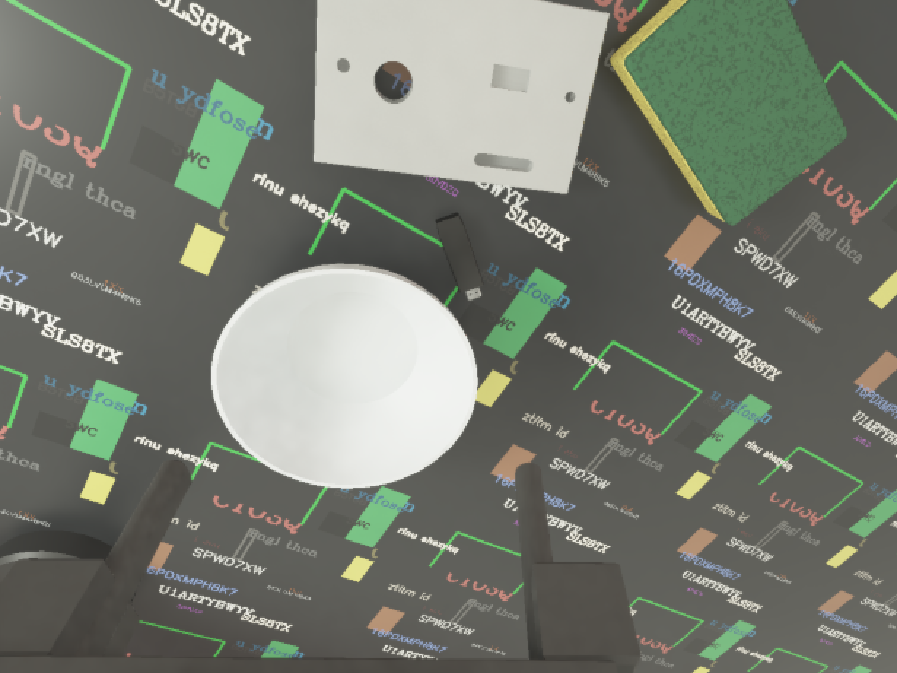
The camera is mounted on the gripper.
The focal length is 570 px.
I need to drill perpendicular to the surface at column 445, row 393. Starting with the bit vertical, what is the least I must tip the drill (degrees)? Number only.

54

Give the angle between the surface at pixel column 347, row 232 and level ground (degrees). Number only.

0

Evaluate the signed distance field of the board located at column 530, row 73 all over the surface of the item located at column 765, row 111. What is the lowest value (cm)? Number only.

1.0

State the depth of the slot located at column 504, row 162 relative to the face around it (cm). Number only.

0.8

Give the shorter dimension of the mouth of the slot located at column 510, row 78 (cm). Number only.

0.9

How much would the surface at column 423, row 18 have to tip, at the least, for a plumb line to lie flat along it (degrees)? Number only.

90

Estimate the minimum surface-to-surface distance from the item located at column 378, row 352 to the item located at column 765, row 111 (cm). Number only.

13.1

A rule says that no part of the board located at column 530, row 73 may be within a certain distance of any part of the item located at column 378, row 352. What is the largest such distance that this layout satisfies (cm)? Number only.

4.5

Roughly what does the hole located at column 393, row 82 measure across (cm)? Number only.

1.7

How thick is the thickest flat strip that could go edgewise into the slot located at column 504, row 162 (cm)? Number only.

0.6

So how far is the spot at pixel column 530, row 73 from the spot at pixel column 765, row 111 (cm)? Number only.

11.1

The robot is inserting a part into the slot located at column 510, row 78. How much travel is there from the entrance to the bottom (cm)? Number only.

0.4

